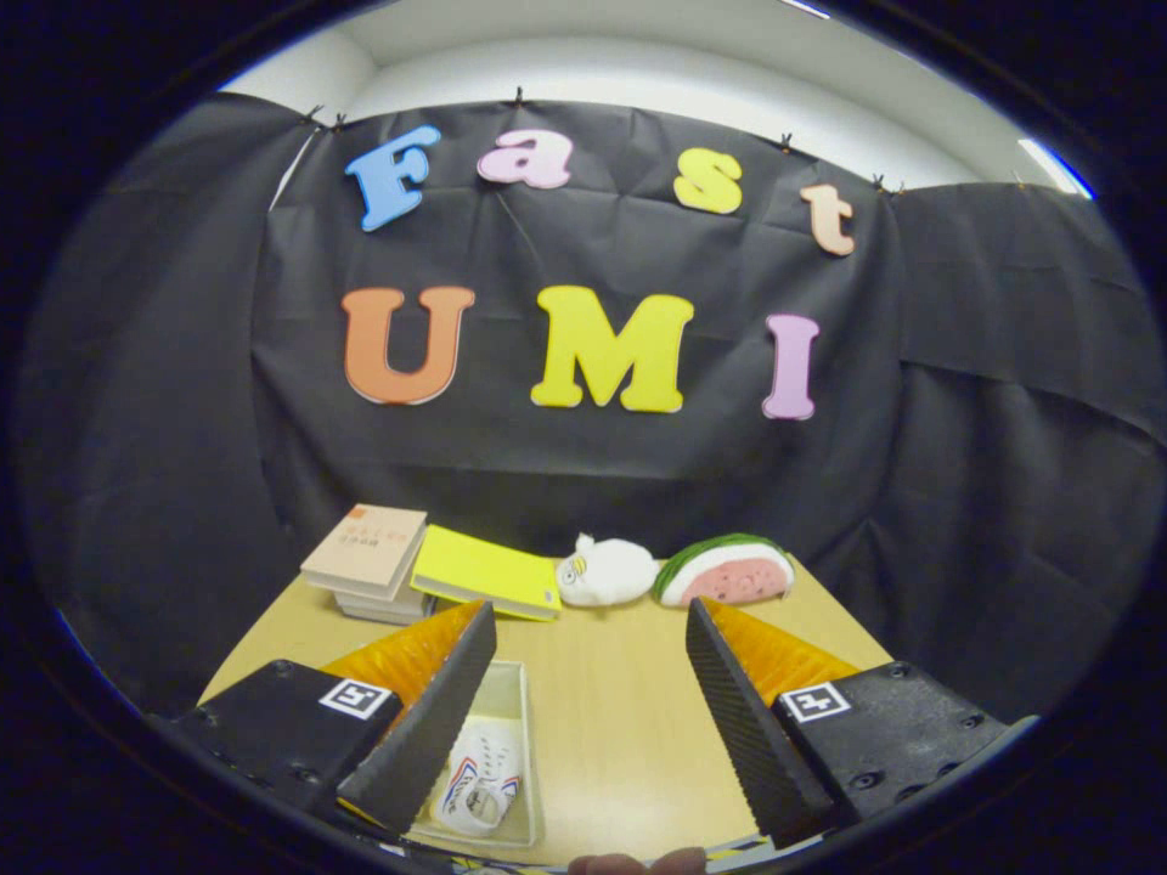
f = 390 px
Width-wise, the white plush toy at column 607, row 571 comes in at 192 mm.
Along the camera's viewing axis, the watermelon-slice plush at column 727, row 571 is 682 mm out.
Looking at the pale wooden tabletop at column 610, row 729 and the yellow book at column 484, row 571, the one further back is the yellow book.
